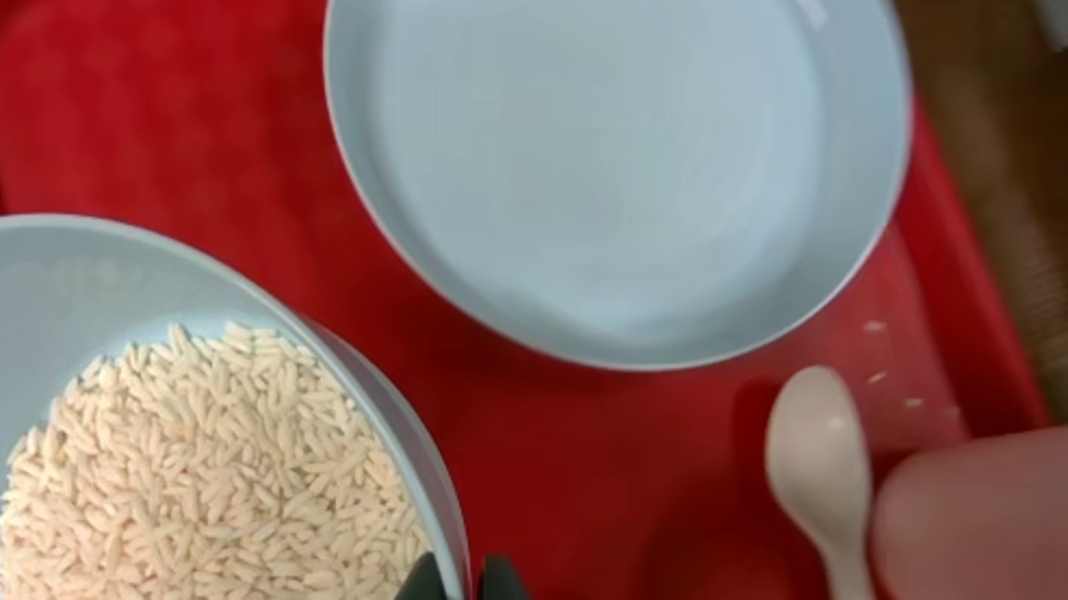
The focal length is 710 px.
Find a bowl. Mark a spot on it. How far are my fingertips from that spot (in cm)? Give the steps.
Where the fingertips would meet: at (463, 589), depth ≈ 9.5 cm
Bowl: at (622, 111), depth ≈ 22.6 cm
Forward = object depth − fingertip depth = 22.6 − 9.5 = 13.1 cm
Right of the fingertips ≈ 5.0 cm
Down from the fingertips ≈ -10.8 cm
Distance = √(forward² + right² + down²) = √(13.1² + 5.0² + (-10.8)²) = 17.7 cm
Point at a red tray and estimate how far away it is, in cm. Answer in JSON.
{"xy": [111, 96], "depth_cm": 21.1}
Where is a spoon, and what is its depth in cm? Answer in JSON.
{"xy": [819, 460], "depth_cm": 21.1}
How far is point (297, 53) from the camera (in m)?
0.220
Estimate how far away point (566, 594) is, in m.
0.205
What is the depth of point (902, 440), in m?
0.225
